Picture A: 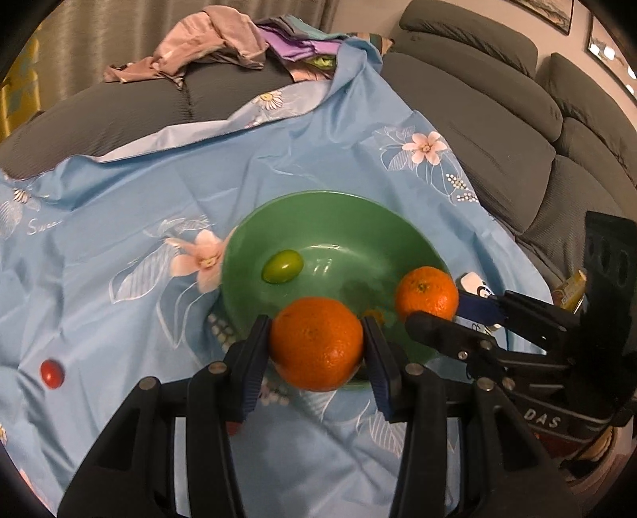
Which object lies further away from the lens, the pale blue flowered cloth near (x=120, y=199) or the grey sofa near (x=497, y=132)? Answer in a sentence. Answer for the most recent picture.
Of the pale blue flowered cloth near (x=120, y=199) and the grey sofa near (x=497, y=132), the more distant from the viewpoint is the grey sofa.
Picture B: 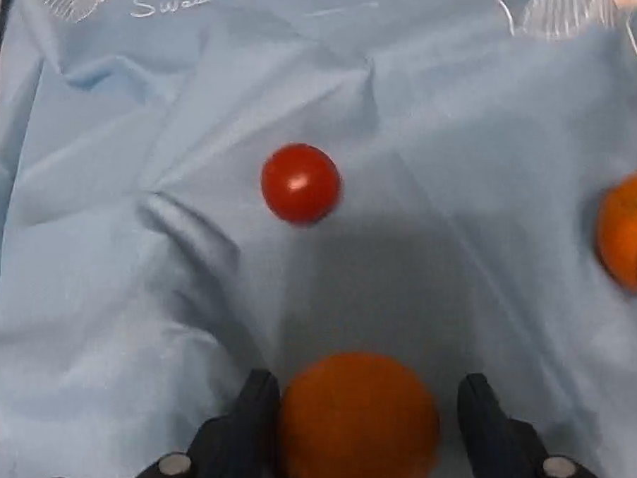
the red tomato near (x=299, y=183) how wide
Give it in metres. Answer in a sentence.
The real-world width of the red tomato near (x=299, y=183) is close to 0.032 m.
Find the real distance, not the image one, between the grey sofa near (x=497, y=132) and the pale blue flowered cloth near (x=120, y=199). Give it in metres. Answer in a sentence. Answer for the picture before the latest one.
From the grey sofa near (x=497, y=132) to the pale blue flowered cloth near (x=120, y=199) it is 0.932 m.
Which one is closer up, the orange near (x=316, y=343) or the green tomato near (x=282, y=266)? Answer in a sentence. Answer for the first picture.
Measured from the camera, the closer of the orange near (x=316, y=343) and the green tomato near (x=282, y=266) is the orange.
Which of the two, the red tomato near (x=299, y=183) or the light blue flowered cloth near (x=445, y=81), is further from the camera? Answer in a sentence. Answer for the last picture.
For the red tomato near (x=299, y=183) versus the light blue flowered cloth near (x=445, y=81), the deeper object is the light blue flowered cloth.
